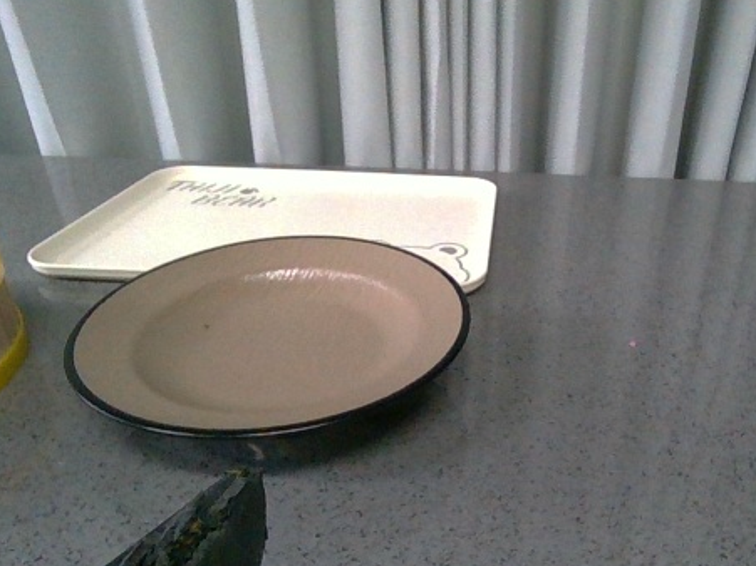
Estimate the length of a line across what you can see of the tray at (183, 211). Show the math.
Real span ≈ 37.8 cm
Opposite edges: (77, 220), (492, 233)
Span in the image = √((492 − 77)² + (233 − 220)²) = 415 px
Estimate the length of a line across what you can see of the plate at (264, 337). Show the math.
Real span ≈ 21.7 cm
Opposite edges: (65, 366), (467, 308)
Span in the image = √((467 − 65)² + (366 − 308)²) = 406 px
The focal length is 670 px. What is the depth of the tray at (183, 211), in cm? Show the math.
Distance = focal length × real span / span in the image = 670 × 37.8 / 415 = 61.0 cm
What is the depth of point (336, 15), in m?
0.716
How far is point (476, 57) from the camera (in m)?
0.729
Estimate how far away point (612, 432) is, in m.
0.379
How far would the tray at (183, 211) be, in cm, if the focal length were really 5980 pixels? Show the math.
Distance = focal length × real span / span in the image = 5980 × 37.8 / 415 = 544.7 cm
